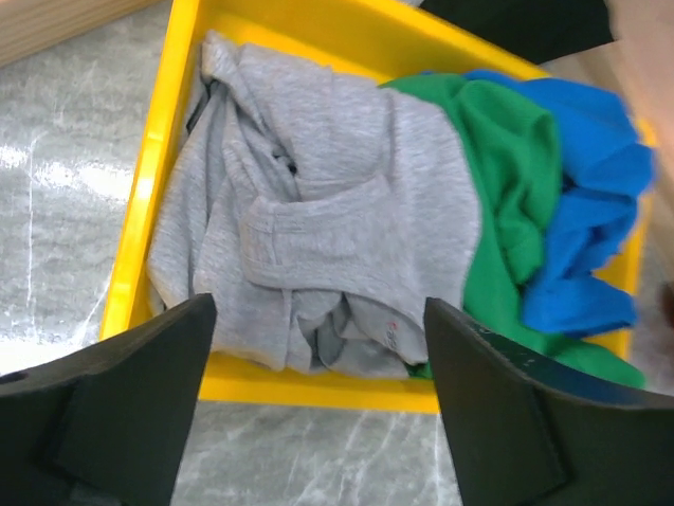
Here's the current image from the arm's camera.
The picture puts point x=237, y=132 at a depth of twenty-three centimetres.
Given point x=502, y=344 and point x=66, y=271, the farther one from the lens is point x=66, y=271.
Relative to the camera, point x=258, y=303 is deeper than point x=22, y=471 by fifteen centimetres.
Measured point to point, point x=502, y=344 and point x=237, y=132 are nineteen centimetres apart.
Point x=277, y=31 lies at roughly twenty-eight centimetres from the camera.
Point x=123, y=295 appears at a camera distance of nineteen centimetres.
Point x=22, y=471 lies at a distance from point x=123, y=295 of about fourteen centimetres.
